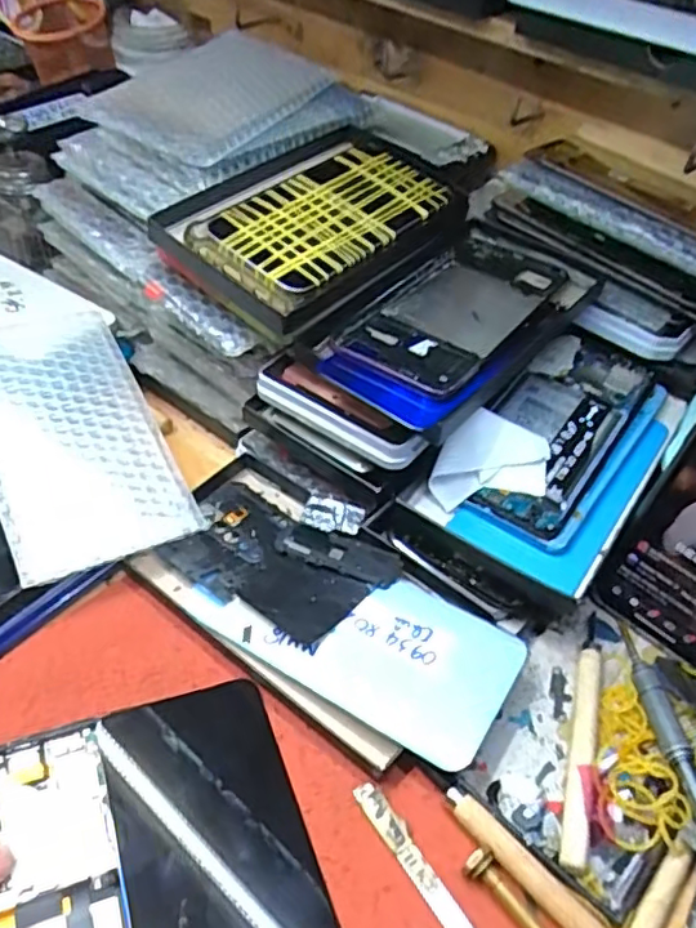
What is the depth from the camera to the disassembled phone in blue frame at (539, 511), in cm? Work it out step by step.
Edge pixels: (604, 347), (483, 554)
Actual size across the view ≈ 13.6 cm
Apparent size = √((604 − 483)² + (554 − 347)²) = 240 px
Focal length ≈ 720 px
Depth = focal length × actual size ÷ apparent size = 720 × 13.6 ÷ 240 = 40.8 cm
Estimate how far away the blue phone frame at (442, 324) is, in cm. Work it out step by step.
Edge pixels: (366, 403), (547, 263)
Actual size across the view ≈ 12.9 cm
Apparent size = √((547 − 366)² + (403 − 263)²) = 229 px
Depth = focal length × actual size ÷ apparent size = 720 × 12.9 ÷ 229 = 40.6 cm
